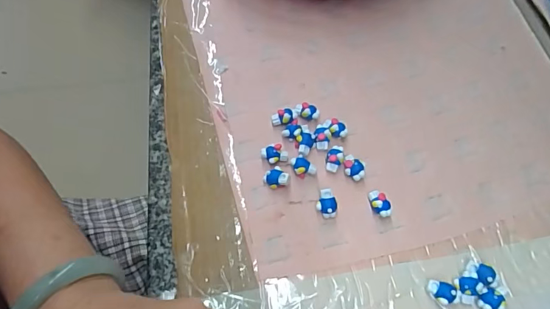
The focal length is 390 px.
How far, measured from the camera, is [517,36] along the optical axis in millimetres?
398

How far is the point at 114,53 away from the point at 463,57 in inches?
72.12

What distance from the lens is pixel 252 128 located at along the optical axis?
0.340m

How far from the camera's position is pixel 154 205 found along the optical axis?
1.039 feet

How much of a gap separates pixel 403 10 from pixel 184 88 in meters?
0.238

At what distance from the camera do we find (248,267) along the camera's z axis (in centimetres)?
28.8

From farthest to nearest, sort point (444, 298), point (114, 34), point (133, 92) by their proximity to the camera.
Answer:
point (133, 92) → point (114, 34) → point (444, 298)

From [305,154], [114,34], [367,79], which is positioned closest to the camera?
[305,154]

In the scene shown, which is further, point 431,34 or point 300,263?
point 431,34

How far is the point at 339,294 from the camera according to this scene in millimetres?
278

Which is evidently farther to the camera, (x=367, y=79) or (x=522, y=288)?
(x=367, y=79)

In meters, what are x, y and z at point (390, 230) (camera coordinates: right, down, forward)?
(0.088, 0.058, 0.301)

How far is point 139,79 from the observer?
77.45 inches

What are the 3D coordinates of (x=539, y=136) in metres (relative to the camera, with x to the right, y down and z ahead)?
(0.232, -0.016, 0.346)

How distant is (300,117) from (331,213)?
0.290 ft

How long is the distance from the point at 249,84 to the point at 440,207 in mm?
195

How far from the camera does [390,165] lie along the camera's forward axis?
32.9 cm

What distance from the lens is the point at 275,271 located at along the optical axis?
11.28 inches

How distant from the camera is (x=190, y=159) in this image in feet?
1.066

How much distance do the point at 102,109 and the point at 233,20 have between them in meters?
2.008

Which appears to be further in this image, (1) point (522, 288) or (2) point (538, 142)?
(2) point (538, 142)

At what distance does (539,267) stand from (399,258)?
10.3cm

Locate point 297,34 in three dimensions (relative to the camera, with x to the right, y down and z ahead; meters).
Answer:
(0.022, -0.118, 0.390)
